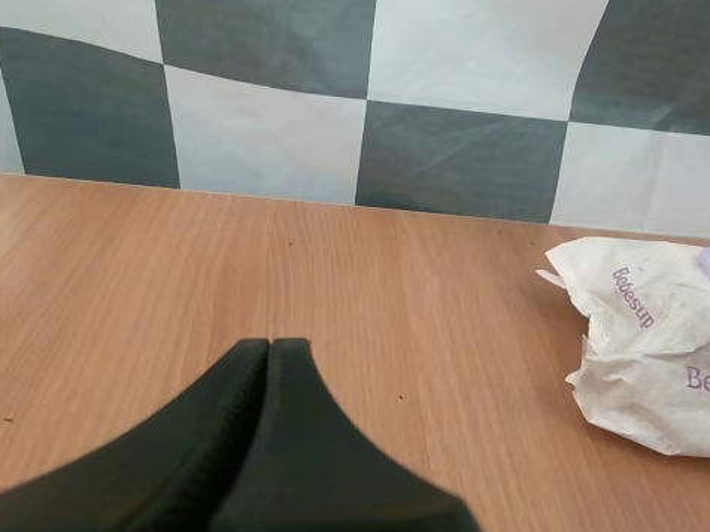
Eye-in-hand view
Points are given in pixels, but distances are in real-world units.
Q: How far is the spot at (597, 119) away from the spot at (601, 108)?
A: Around 0.9 cm.
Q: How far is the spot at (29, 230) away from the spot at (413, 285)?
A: Around 25.5 cm.
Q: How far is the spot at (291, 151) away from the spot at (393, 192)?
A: Around 8.4 cm.
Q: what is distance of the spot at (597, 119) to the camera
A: Estimated at 43.7 cm.
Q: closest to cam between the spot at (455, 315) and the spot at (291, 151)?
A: The spot at (455, 315) is nearer.
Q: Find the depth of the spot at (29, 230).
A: Maybe 37.6 cm.
